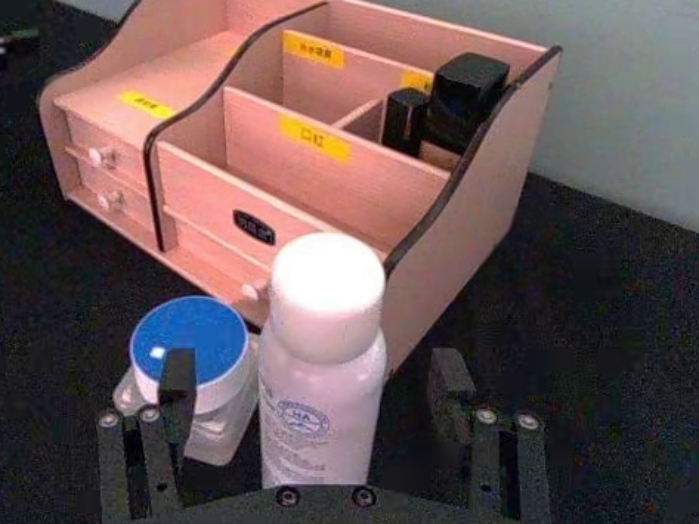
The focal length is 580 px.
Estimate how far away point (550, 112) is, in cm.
45.8
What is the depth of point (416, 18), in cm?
38.5
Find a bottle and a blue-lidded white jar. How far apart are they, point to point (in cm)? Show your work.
Bottle: at (324, 359), depth ≈ 17.8 cm
Blue-lidded white jar: at (203, 323), depth ≈ 27.5 cm
Difference across the image ≈ 5.2 cm
Depth difference = 27.5 − 17.8 = 9.7 cm
Distance = √(difference across the image² + depth difference²) = √(5.2² + 9.7²) = 11.0 cm
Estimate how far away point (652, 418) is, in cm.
29.5
